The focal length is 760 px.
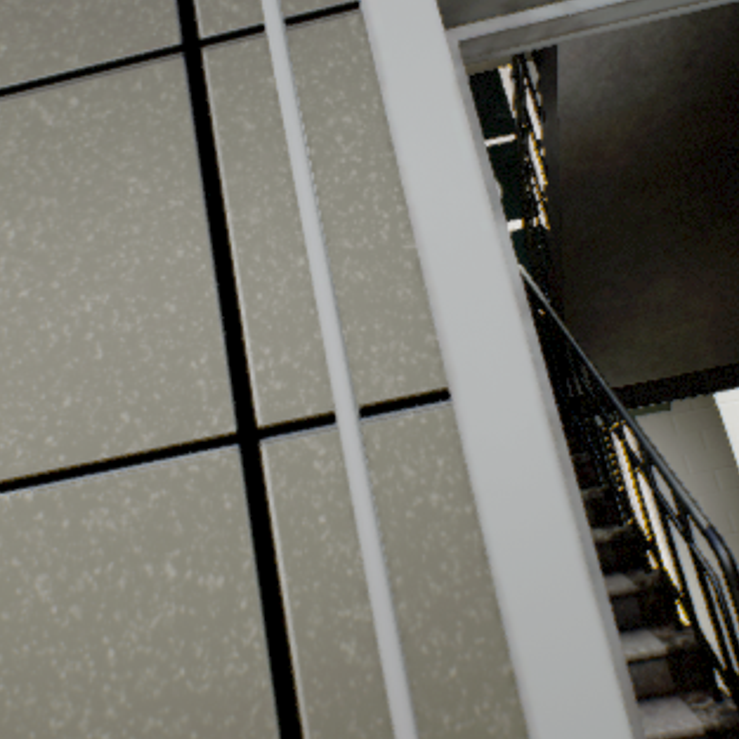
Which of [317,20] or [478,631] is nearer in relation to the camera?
[478,631]

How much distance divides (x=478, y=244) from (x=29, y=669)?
651 millimetres

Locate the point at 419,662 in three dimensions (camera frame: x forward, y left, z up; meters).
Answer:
(0.82, -0.05, -0.28)

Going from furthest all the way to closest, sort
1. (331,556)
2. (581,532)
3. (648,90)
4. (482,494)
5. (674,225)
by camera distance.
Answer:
(674,225) → (648,90) → (581,532) → (331,556) → (482,494)

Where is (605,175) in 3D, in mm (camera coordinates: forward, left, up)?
(3576, -1143, 952)

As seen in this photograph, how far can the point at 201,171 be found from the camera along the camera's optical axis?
90cm

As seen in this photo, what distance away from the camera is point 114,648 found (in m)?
0.85

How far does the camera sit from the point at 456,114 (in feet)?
2.70

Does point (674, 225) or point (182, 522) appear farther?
point (674, 225)

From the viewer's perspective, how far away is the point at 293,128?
871mm

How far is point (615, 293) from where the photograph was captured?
4.29 m

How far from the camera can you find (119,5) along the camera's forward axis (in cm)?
93

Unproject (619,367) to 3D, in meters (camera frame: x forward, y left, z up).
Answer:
(4.86, -1.56, 0.06)

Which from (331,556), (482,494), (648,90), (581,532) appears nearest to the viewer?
(482,494)

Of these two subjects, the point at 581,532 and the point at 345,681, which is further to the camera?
the point at 581,532

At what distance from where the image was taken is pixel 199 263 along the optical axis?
0.89 metres

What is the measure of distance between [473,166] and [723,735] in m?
2.78

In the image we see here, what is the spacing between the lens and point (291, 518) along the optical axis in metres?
0.85

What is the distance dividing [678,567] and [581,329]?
1.71 metres

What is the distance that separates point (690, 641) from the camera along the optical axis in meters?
3.22

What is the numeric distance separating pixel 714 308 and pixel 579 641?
420 centimetres

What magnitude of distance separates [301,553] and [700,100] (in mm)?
3220

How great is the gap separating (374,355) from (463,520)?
0.63 ft
